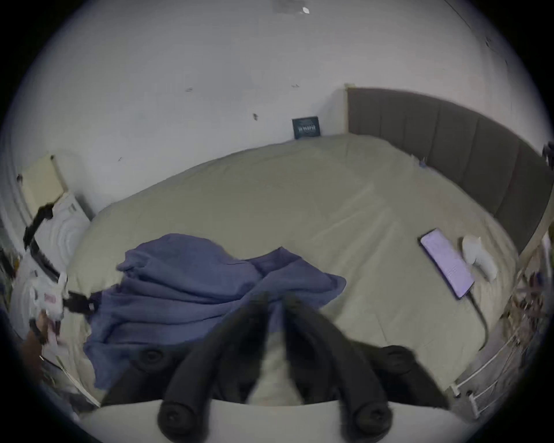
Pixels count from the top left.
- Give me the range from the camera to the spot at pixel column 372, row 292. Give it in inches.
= 8.5
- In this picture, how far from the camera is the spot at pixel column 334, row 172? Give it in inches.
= 19.3
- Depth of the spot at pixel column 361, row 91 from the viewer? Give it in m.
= 0.605
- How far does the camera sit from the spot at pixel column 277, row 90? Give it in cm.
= 75.8
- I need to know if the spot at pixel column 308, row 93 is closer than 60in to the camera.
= yes
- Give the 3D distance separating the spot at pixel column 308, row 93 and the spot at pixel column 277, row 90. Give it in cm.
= 19.7
